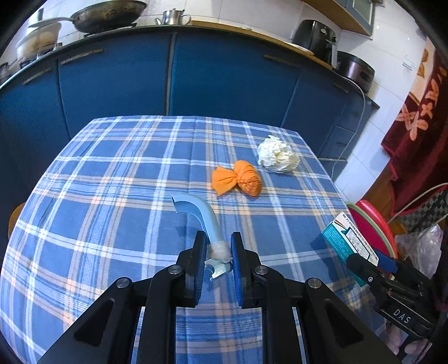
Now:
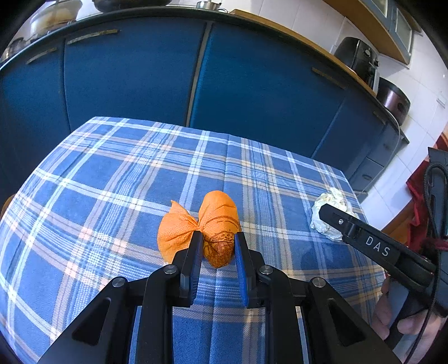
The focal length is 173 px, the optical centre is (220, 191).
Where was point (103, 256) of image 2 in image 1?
[117, 187]
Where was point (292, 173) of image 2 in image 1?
[246, 134]
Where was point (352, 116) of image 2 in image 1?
[312, 89]
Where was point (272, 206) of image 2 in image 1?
[227, 152]
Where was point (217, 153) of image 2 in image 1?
[188, 127]
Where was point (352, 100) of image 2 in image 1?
[308, 76]
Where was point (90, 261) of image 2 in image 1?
[108, 192]
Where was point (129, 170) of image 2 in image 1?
[129, 144]
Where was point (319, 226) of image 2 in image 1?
[262, 160]
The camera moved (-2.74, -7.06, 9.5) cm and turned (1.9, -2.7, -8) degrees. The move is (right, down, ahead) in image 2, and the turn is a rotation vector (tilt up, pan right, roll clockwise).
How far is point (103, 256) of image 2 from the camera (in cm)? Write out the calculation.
In image 1: (117, 187)
Lens distortion: too large to triangulate
Estimated depth: about 11.3 cm
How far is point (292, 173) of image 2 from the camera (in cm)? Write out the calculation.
In image 1: (246, 134)
Lens distortion: too large to triangulate
Estimated depth: about 25.8 cm
